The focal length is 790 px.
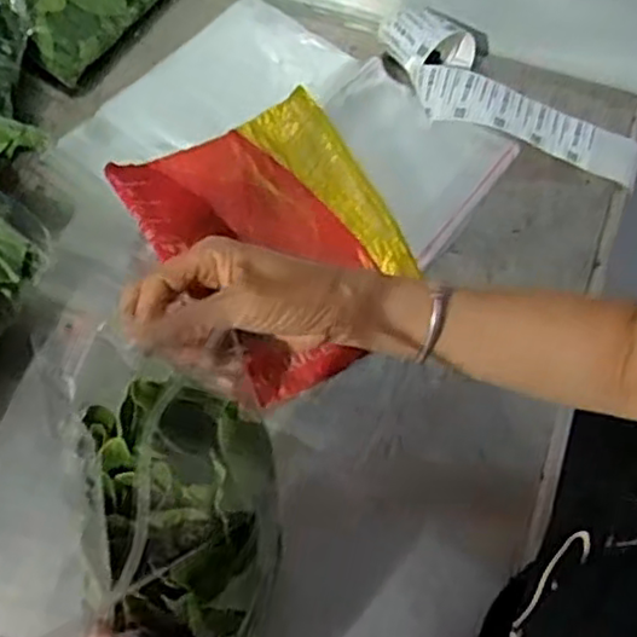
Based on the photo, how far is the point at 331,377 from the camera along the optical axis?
71.0cm

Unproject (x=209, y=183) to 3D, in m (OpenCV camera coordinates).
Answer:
(-0.108, -0.135, 0.792)

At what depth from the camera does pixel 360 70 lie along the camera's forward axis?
916 millimetres

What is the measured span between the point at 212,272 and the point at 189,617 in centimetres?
17.7

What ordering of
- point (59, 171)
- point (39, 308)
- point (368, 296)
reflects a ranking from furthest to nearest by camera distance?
point (59, 171) > point (39, 308) > point (368, 296)

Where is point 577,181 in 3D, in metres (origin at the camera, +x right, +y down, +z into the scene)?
(0.271, -0.143, 0.826)

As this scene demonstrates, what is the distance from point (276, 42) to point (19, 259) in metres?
0.44

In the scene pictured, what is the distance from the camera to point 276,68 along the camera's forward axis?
37.08 inches

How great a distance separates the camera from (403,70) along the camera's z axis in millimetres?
906

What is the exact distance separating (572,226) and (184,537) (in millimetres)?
549

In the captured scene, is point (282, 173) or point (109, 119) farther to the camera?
point (109, 119)

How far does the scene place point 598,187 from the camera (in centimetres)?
82.8

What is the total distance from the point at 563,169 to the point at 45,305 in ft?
1.75

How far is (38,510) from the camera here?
652mm

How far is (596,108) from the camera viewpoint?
0.90 m

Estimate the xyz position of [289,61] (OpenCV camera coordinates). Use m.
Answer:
(-0.035, -0.307, 0.946)

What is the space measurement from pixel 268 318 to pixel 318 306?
0.03 m

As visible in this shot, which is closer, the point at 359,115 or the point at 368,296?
the point at 368,296

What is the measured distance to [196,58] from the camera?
917mm

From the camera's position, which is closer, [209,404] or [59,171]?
[209,404]

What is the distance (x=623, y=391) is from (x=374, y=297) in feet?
0.55

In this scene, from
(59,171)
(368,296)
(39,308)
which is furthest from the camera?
(59,171)

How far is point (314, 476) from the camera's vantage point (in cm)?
70.5
